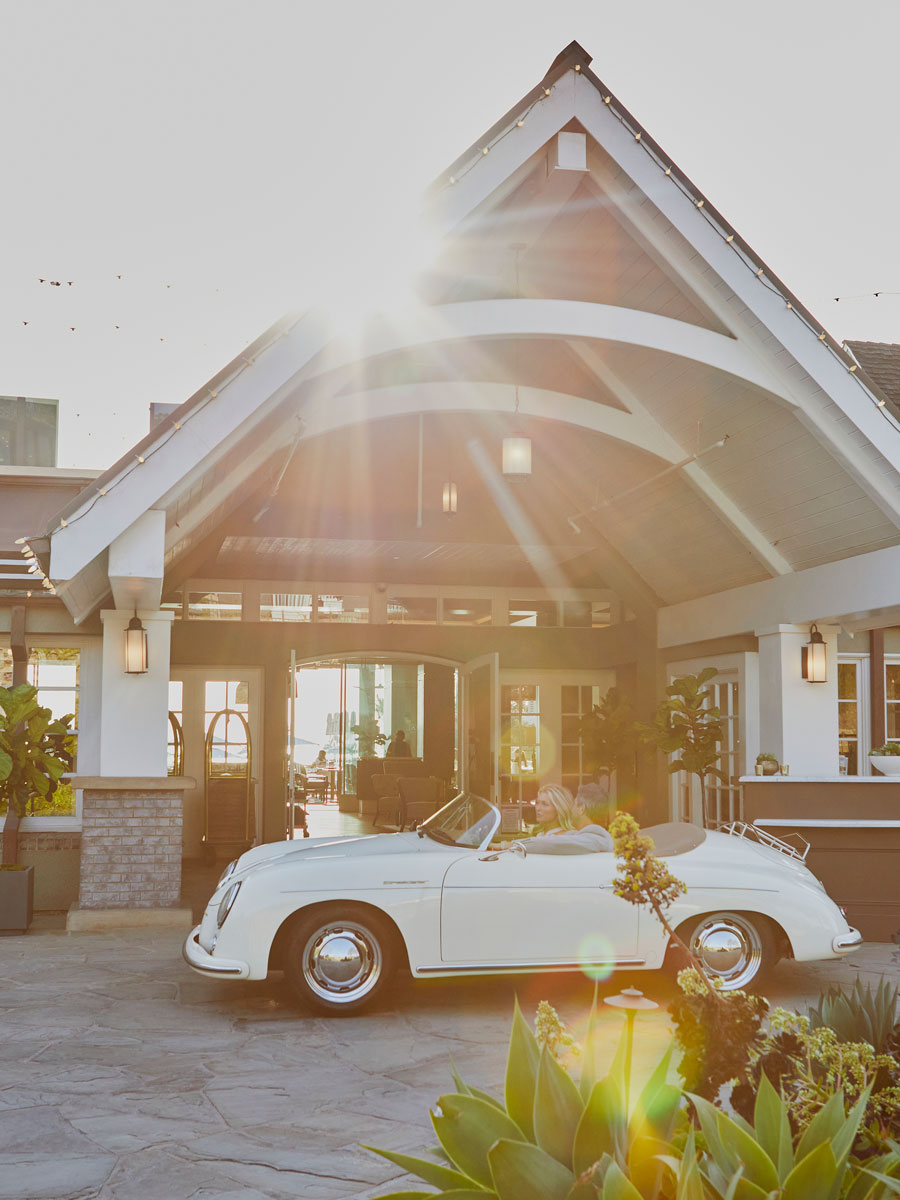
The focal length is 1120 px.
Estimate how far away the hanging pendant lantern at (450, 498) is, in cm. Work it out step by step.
Opposite edges: (450, 481), (450, 514)
Real span ≈ 30.2 cm
Span in the image = 514 - 481 = 33 px
Distance = focal length * real span / span in the image = 1120 * 30.2 / 33 = 1025.0 cm
